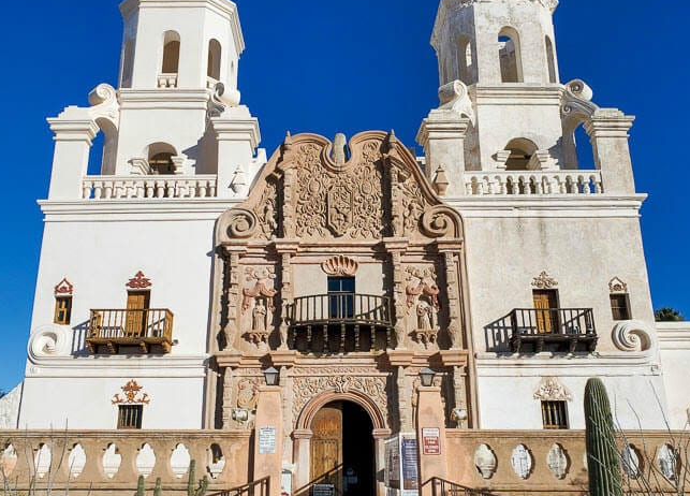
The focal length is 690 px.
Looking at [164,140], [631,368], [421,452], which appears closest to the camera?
[421,452]

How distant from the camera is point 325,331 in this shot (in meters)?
19.3

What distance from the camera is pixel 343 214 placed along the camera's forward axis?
834 inches

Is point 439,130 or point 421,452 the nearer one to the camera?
point 421,452

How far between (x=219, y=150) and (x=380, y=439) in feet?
33.4

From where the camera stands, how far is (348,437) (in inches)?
776

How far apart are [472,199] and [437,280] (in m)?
2.85

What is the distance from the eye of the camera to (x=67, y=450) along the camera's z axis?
515 inches

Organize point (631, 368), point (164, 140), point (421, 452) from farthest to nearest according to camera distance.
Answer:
1. point (164, 140)
2. point (631, 368)
3. point (421, 452)

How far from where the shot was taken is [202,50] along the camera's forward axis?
2519 cm

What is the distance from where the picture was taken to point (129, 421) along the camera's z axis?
61.6 feet

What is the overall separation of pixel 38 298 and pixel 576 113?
60.1ft

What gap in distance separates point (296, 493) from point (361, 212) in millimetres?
8319

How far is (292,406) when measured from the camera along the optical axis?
1900cm

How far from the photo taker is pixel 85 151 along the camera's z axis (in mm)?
21748

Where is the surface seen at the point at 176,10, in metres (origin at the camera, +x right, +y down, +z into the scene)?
(-6.27, -8.85, 25.62)

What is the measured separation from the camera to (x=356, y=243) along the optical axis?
68.0ft

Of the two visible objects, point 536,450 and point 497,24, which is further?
point 497,24

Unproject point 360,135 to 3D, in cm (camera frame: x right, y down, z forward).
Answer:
(47, -356, 2208)

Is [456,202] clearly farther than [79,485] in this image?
Yes

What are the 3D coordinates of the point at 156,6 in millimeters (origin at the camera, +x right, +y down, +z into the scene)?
(-7029, -8964, 25571)

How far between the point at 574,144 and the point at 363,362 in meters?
11.3

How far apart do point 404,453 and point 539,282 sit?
715cm
